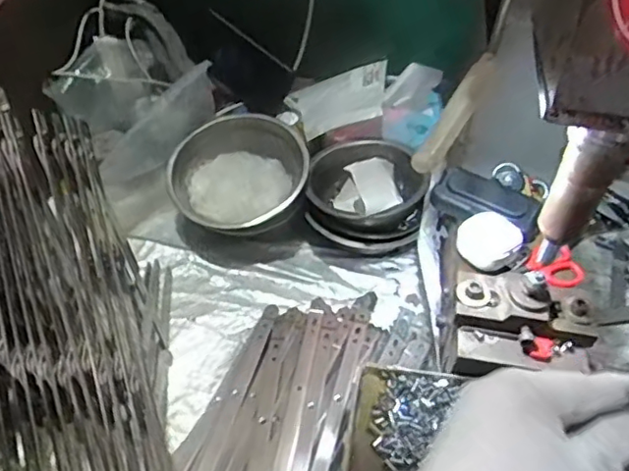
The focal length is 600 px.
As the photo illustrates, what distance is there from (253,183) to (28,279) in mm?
304

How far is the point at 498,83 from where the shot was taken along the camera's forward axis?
60.6 cm

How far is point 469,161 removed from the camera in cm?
67.0

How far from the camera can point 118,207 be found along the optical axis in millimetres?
765

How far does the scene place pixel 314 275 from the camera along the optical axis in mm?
698

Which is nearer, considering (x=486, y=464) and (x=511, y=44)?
(x=486, y=464)

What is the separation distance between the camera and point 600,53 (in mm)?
308

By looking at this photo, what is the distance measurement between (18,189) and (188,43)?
39.9cm

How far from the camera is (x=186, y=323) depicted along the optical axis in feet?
2.110

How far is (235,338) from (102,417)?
18.1 centimetres

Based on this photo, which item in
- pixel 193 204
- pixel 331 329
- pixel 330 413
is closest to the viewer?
pixel 330 413

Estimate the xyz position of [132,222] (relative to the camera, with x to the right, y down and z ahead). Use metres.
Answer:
(-0.230, -0.017, 0.763)

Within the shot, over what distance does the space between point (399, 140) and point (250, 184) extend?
0.618ft

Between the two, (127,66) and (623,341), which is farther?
(127,66)

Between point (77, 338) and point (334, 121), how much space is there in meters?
0.426

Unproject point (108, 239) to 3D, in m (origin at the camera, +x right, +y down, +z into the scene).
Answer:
(-0.164, 0.004, 0.480)

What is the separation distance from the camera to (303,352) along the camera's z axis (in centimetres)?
61.3

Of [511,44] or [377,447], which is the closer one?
[377,447]

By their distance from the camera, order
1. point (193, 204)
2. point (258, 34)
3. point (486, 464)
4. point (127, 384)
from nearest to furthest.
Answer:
point (486, 464)
point (127, 384)
point (193, 204)
point (258, 34)

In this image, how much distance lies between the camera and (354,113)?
0.755m

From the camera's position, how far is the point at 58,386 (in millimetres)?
486

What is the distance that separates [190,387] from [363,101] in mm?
399

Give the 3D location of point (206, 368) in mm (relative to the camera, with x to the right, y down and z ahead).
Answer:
(-109, 135, 610)
